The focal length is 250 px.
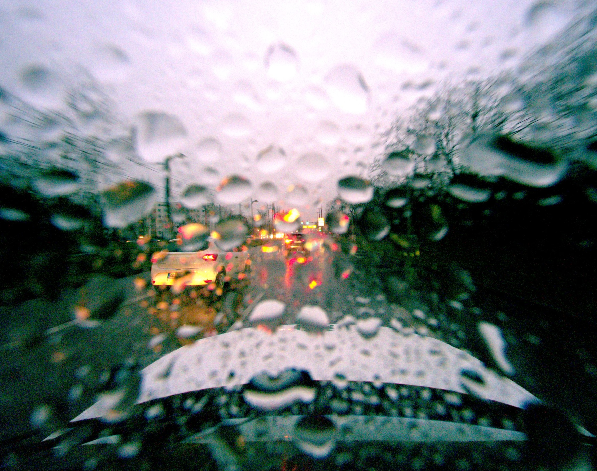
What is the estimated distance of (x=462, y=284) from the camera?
6.85 meters

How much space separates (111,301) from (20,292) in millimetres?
3123

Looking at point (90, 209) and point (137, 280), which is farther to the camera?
point (90, 209)

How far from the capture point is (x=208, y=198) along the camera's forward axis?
20.5 metres

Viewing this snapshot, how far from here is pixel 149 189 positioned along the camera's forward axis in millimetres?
30671

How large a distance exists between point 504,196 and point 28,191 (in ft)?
145

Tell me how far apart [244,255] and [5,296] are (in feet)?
18.9

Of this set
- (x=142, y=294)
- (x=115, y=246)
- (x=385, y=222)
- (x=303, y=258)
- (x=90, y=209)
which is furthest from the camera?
(x=115, y=246)

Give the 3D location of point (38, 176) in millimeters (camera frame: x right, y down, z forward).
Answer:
(-20135, -4574, 20172)

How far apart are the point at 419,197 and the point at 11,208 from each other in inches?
2023

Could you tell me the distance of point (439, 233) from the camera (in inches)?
672

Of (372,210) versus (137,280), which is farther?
(372,210)

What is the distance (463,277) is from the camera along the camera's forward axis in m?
7.14

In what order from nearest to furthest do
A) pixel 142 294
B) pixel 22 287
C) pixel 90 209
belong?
pixel 142 294
pixel 22 287
pixel 90 209

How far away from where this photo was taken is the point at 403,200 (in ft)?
97.2

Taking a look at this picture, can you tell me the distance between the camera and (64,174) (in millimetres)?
20778

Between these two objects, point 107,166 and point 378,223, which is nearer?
point 107,166

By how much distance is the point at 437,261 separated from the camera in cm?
1056

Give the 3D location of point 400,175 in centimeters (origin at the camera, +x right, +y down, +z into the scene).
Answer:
(746, -433, 1737)

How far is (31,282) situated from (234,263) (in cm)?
589

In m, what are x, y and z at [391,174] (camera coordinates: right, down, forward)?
(6.84, -4.42, 17.51)

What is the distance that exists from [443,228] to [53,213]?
163ft

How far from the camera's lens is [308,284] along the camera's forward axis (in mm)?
16862
